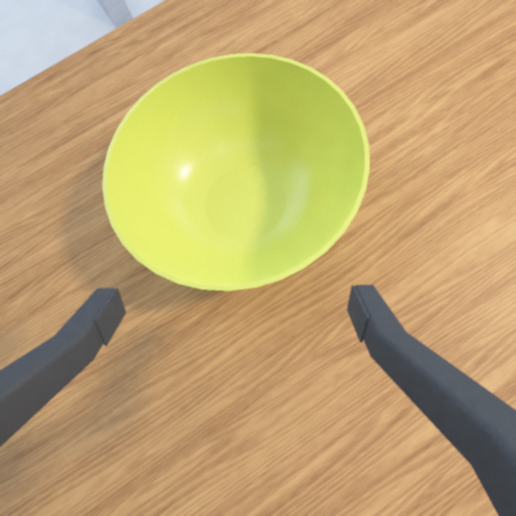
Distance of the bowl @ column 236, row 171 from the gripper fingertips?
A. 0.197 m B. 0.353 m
A. 0.197 m

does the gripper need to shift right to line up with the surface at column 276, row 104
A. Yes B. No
A. Yes

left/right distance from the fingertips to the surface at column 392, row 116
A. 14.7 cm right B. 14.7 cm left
A. 14.7 cm right

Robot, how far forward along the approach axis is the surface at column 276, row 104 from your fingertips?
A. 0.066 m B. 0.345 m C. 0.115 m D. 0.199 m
D. 0.199 m

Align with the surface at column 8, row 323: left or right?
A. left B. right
A. left

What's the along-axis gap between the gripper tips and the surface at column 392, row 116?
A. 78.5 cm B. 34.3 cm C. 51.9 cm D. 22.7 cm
D. 22.7 cm

